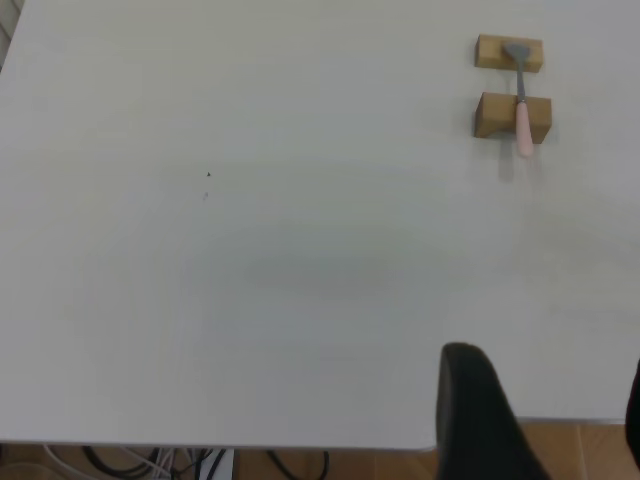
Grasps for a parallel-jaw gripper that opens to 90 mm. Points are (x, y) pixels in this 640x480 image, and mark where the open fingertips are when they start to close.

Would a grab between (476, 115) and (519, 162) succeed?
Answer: No

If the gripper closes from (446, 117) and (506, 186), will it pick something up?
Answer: No

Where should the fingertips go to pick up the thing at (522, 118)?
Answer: [[462, 121], [544, 152]]

